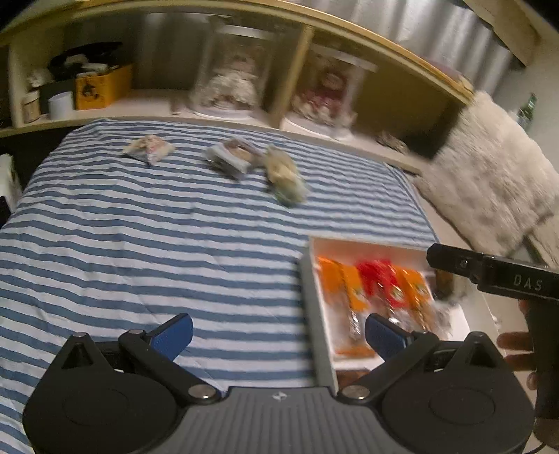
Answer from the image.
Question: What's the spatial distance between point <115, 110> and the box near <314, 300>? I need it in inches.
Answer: 23.1 in

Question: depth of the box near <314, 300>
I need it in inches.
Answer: 10.8 in

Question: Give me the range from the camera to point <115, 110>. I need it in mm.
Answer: 445 mm

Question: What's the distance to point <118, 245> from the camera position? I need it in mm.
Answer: 260 mm

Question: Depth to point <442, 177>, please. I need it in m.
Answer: 0.543 m

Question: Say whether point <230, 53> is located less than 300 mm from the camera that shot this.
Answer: no

